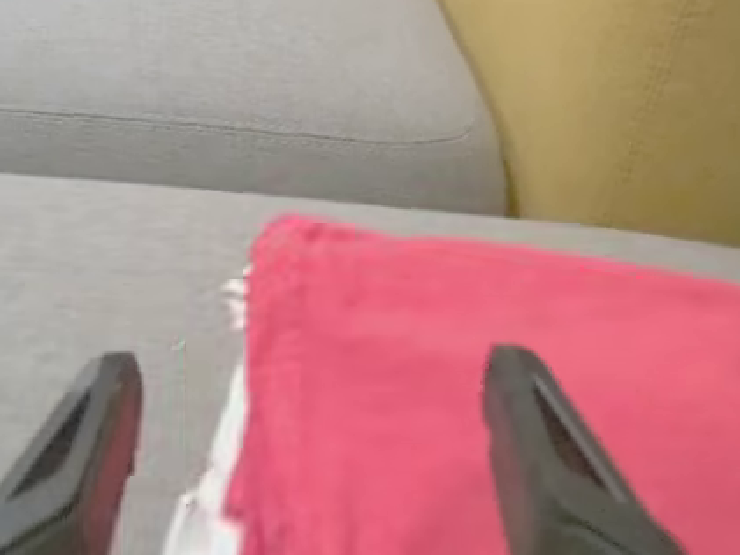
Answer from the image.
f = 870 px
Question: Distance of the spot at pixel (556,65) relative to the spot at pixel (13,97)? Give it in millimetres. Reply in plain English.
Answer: It's about 333 mm.

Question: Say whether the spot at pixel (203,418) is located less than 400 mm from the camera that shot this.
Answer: Yes

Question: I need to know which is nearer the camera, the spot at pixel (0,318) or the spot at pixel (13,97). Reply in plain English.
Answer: Looks like the spot at pixel (0,318).

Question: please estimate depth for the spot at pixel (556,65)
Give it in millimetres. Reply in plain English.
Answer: About 563 mm from the camera.

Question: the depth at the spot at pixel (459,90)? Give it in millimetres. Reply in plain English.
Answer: Roughly 594 mm.

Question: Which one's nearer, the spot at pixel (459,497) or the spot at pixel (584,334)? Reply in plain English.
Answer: I'd say the spot at pixel (459,497).

